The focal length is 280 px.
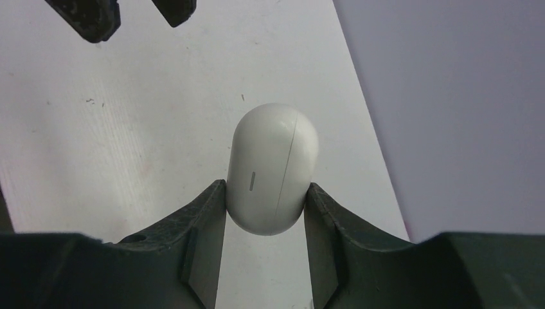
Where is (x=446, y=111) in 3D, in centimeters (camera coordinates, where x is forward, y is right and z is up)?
(57.9, 36.8, 9.0)

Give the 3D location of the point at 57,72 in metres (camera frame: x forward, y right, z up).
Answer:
(0.358, -0.277, 0.106)

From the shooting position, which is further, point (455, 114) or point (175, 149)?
point (455, 114)

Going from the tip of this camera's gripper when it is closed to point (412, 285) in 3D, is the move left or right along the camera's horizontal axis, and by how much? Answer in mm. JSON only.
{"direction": "right", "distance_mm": 26}

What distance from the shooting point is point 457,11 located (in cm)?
52.2

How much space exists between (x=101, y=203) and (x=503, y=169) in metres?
0.683

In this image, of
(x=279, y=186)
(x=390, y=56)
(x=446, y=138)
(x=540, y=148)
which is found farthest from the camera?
(x=390, y=56)

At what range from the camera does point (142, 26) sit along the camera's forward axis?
1.417ft

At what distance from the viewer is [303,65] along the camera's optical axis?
612 millimetres

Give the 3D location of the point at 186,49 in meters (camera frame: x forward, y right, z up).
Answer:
(0.466, -0.140, 0.175)

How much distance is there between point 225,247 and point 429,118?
0.506 metres

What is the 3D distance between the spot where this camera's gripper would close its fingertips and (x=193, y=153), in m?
0.313

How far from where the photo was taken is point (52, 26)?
0.365 meters

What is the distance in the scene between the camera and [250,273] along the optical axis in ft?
1.487

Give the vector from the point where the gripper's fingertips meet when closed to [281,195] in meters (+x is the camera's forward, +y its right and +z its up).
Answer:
(-0.025, 0.008, 0.000)

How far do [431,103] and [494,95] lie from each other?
111mm

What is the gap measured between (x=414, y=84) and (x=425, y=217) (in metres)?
0.318

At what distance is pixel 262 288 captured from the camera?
459 mm

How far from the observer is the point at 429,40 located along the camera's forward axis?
0.570m

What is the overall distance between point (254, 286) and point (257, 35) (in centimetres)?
46.3

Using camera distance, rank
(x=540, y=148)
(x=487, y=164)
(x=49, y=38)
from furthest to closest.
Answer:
(x=487, y=164) > (x=540, y=148) > (x=49, y=38)

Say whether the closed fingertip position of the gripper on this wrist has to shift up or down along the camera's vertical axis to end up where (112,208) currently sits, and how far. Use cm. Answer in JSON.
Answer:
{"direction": "down", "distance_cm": 5.4}

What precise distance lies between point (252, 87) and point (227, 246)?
0.285 metres

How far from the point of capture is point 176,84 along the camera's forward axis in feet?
1.456

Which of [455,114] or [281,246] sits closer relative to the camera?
[281,246]

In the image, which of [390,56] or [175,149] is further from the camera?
[390,56]

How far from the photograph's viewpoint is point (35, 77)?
1.133ft
